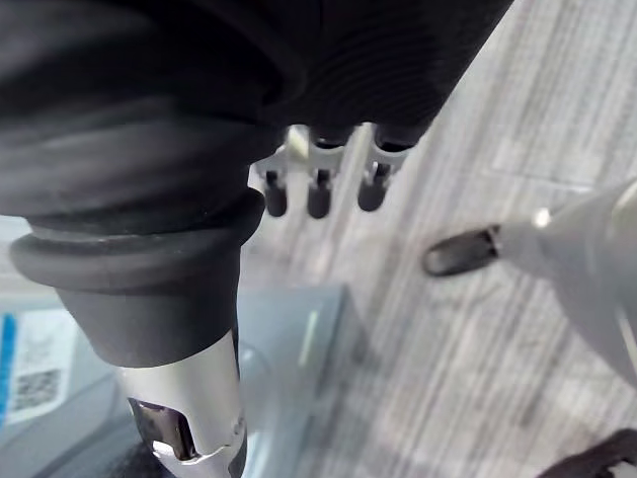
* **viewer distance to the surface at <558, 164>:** 54cm
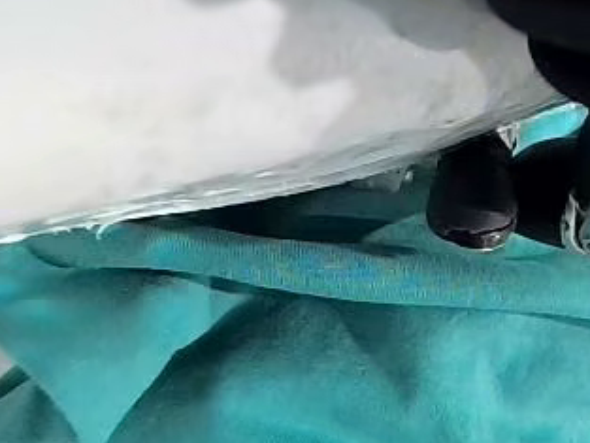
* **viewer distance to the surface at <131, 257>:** 12cm
